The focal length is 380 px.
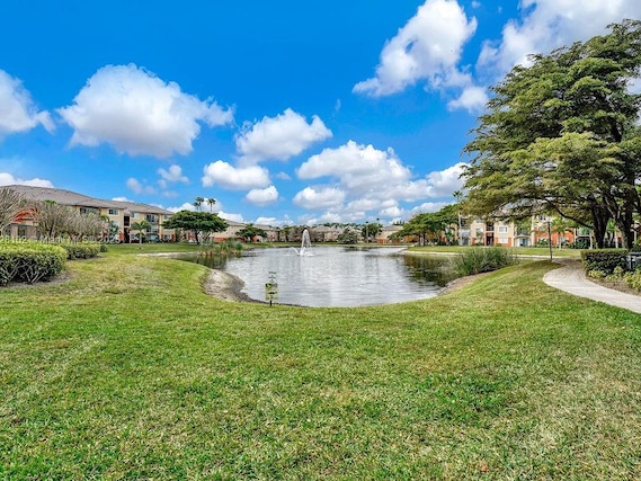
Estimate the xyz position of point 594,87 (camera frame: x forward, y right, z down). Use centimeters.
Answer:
(1465, 1095, -611)

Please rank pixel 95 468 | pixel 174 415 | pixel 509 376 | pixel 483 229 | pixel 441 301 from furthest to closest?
pixel 483 229
pixel 441 301
pixel 509 376
pixel 174 415
pixel 95 468

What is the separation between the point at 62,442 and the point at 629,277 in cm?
1285

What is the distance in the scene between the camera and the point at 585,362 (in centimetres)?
454

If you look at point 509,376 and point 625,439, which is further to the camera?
point 509,376

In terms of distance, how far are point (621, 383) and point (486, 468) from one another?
2.35 meters

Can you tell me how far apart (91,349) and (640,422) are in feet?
20.9

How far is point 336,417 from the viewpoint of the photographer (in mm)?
3439

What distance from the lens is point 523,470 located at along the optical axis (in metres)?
2.70

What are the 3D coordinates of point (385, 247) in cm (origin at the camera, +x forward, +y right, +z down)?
(7946, 1395, 147)

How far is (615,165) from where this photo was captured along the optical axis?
13.9 metres

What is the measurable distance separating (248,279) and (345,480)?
19.5m

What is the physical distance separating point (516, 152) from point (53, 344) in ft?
49.6

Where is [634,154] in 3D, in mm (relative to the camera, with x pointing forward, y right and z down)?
(13749, 11848, -3219)

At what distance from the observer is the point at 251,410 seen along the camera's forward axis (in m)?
3.60

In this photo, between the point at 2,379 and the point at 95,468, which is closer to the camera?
the point at 95,468

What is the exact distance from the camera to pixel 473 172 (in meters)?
18.8

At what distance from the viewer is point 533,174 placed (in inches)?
563

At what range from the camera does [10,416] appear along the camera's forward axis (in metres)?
3.59

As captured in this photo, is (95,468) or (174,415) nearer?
(95,468)

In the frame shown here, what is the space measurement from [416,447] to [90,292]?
11.0 metres

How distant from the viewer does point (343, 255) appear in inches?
1887

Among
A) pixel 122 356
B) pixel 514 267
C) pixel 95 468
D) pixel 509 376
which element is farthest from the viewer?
pixel 514 267
